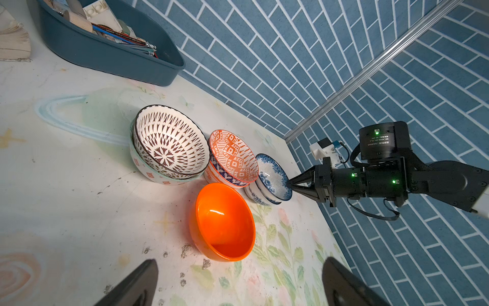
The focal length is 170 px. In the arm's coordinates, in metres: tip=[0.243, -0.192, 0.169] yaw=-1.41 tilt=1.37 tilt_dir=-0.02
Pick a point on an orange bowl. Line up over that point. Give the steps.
Orange bowl: pixel (225, 220)
Where the gripper would land: below the picture
Gap right in the picture ≈ 0.094 m
Gap up in the picture ≈ 0.122 m
Picture right, in the arm's axes = (cos(yaw), sin(yaw)) = (cos(-1.41), sin(-1.41)) = (0.160, -0.987)
Picture up, in the arm's axes = (-sin(yaw), cos(yaw)) = (0.987, 0.160)
Move = gap right × picture right + gap up × picture up = 0.094 × (0.160, -0.987) + 0.122 × (0.987, 0.160) = (0.135, -0.073) m
Goal = tip + move = (0.243, -0.192) + (0.135, -0.073) = (0.378, -0.265) m
Length of the move = √(0.135² + (-0.073)²) = 0.153 m
Already lined up (within 0.02 m)? 0.153 ≥ 0.02, so no
